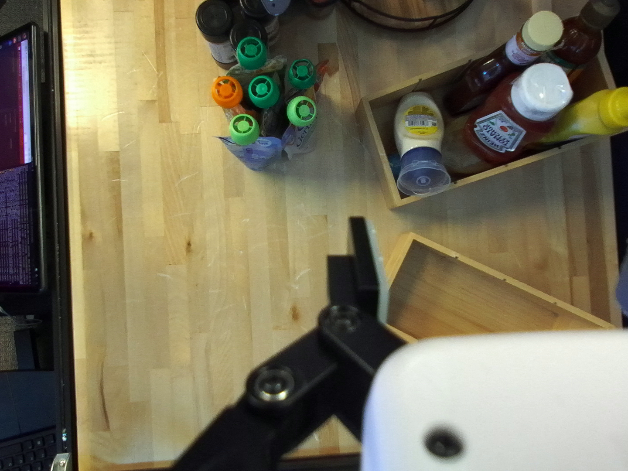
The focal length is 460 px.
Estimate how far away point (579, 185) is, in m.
0.652
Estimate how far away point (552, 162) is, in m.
0.651
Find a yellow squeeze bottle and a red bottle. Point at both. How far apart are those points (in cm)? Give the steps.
Yellow squeeze bottle: pixel (604, 113), depth ≈ 47.0 cm
Red bottle: pixel (511, 121), depth ≈ 49.0 cm
Gap in the image plane ≈ 8.7 cm
Depth gap = 49.0 − 47.0 = 2.0 cm
Straight-line distance = √(gap in the image plane² + depth gap²) = √(8.7² + 2.0²) = 8.9 cm
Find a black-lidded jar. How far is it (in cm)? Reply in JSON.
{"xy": [215, 36], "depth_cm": 53.8}
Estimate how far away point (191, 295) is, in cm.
63.0
